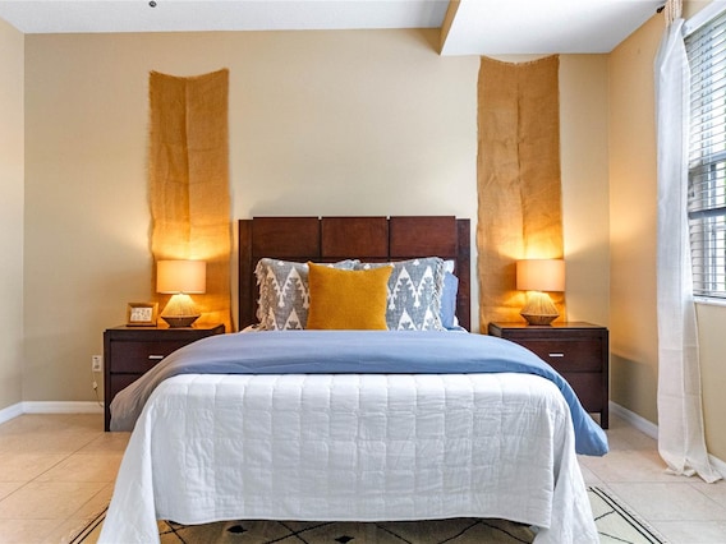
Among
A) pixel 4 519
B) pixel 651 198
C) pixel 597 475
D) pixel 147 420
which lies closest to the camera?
pixel 147 420

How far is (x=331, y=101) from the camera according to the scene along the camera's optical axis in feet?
11.6

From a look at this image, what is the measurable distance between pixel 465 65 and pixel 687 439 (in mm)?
2732

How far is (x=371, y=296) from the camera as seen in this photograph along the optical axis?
266cm

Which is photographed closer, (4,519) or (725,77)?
(4,519)

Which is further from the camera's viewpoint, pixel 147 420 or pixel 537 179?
pixel 537 179

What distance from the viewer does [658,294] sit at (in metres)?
2.63

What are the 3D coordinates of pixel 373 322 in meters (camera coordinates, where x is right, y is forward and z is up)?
(0.06, 2.60, -0.27)

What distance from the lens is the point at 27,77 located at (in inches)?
139

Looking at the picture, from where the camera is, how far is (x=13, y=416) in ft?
11.1

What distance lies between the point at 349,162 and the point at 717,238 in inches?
89.4

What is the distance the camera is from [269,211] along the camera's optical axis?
11.6ft

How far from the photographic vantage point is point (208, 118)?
11.6 feet

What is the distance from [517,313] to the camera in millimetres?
3525

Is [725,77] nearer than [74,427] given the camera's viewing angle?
Yes

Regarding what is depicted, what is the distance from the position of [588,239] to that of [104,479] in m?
3.37

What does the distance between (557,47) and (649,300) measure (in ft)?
6.14

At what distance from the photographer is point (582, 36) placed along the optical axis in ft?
10.8

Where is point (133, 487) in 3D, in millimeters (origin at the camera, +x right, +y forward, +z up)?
(-732, 1559, -687)

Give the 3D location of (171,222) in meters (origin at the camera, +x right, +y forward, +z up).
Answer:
(-1.38, 3.53, 0.36)

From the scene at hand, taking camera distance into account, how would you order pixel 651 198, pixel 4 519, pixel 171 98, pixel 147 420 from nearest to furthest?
pixel 147 420, pixel 4 519, pixel 651 198, pixel 171 98

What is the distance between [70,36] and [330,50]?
1879 mm

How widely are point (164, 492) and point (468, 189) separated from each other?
2734 mm
